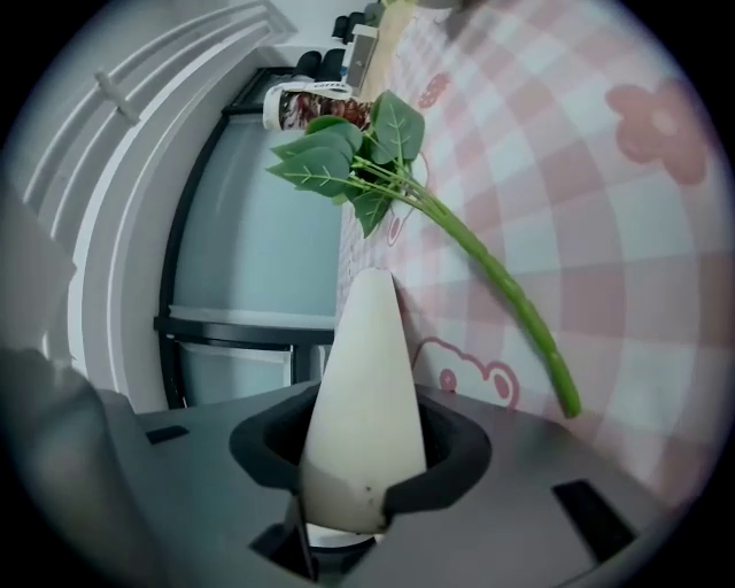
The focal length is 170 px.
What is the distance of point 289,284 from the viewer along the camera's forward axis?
938mm

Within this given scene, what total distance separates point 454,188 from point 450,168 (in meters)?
0.016

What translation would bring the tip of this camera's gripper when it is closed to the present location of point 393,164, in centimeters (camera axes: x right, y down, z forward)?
(3.3, -17.7, 3.6)

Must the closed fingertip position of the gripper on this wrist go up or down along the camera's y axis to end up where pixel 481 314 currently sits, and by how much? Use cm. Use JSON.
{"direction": "up", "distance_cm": 4.4}

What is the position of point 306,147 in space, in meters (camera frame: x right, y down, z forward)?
(-0.059, -0.146, 0.137)

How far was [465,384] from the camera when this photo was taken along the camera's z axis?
0.079 m

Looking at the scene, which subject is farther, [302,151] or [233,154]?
[233,154]

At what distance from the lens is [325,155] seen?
139 mm

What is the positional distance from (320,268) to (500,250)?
990 mm

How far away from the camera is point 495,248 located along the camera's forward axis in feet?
0.210

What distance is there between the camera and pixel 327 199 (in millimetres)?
1017

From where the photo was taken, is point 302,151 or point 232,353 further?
point 232,353

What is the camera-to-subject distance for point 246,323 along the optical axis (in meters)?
0.844

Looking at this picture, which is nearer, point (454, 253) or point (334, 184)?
point (454, 253)

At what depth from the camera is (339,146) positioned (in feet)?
0.447

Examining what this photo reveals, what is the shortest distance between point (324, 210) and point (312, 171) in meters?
0.971

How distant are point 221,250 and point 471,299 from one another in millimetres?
1203

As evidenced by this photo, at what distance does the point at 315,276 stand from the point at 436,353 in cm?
94.9

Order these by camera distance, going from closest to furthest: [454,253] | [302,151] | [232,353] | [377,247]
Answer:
[454,253] → [302,151] → [377,247] → [232,353]

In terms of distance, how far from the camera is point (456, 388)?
3.32 inches

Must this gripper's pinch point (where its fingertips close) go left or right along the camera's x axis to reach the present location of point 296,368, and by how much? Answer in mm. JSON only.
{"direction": "left", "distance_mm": 352}

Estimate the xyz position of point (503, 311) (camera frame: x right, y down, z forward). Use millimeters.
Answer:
(59, 7, 63)

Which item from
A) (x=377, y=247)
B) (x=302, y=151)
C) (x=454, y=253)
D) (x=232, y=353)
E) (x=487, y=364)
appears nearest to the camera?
(x=487, y=364)

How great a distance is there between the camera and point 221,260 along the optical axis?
832mm

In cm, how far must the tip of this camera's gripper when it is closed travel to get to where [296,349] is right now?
84.3

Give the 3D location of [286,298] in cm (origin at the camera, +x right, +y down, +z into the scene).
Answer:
(-44.6, 2.0, 93.0)

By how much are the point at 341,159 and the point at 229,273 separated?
1035 mm
